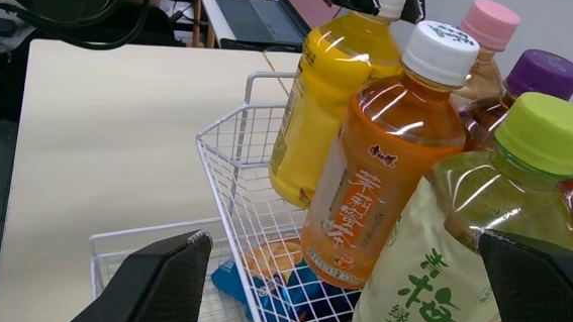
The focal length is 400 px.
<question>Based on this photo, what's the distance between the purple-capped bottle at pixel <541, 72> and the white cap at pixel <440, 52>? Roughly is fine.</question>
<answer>Approx. 6 centimetres</answer>
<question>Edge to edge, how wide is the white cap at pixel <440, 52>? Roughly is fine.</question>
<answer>Approx. 3 centimetres</answer>
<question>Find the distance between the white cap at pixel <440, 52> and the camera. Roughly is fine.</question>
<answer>Approx. 18 centimetres</answer>
